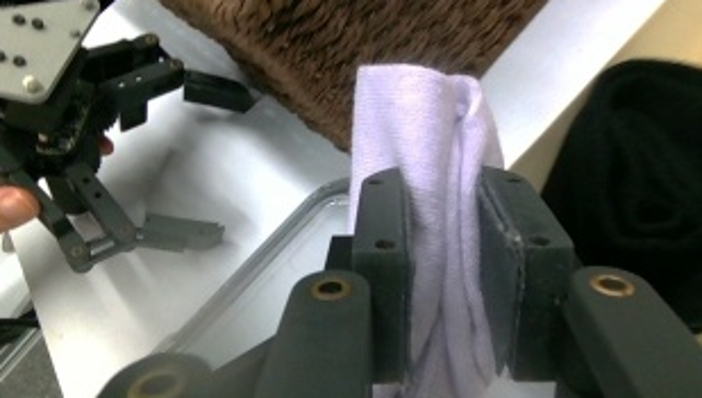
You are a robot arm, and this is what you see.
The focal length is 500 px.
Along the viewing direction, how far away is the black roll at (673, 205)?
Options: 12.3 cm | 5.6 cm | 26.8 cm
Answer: 12.3 cm
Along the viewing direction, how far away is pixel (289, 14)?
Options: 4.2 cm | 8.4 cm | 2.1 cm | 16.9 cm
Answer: 16.9 cm
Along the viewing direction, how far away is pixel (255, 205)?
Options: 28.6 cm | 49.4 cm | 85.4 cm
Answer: 28.6 cm
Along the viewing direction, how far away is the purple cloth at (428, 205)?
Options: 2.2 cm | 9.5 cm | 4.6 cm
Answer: 9.5 cm
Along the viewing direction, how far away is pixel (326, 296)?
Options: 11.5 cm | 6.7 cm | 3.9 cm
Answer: 6.7 cm
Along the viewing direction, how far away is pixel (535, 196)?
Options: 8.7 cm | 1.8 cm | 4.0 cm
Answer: 8.7 cm
